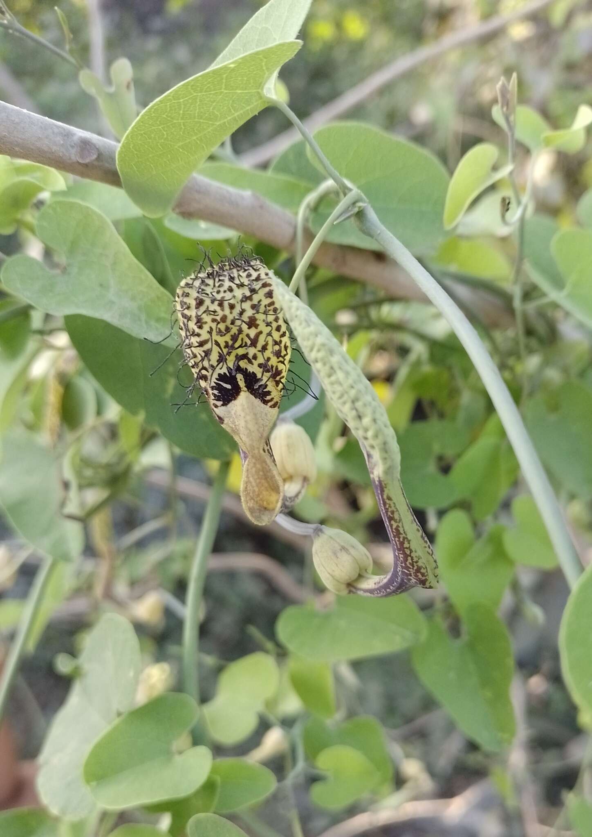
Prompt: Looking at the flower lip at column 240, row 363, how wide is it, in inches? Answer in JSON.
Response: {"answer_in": 0.6}

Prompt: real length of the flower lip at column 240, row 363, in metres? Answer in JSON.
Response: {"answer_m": 0.040}

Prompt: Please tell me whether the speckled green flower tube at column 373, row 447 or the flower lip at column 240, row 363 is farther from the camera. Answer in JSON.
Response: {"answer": "flower lip"}

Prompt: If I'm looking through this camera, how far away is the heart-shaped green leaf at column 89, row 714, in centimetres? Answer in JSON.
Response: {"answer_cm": 21.5}

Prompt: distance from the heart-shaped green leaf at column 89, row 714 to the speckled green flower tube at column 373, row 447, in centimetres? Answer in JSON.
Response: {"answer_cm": 12.7}

